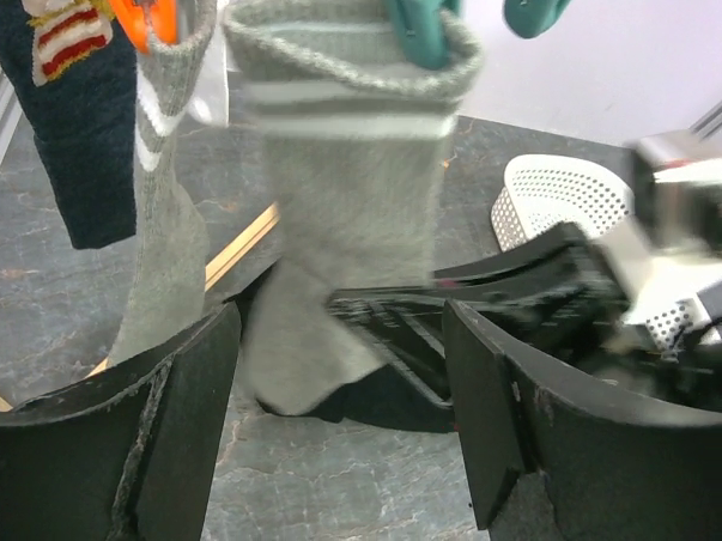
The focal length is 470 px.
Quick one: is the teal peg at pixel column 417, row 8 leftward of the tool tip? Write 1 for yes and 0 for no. 0
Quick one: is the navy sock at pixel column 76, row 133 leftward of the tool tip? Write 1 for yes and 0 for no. 1
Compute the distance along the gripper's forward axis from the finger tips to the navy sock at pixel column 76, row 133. 0.111 m.
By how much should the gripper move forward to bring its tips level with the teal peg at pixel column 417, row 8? 0.089 m.
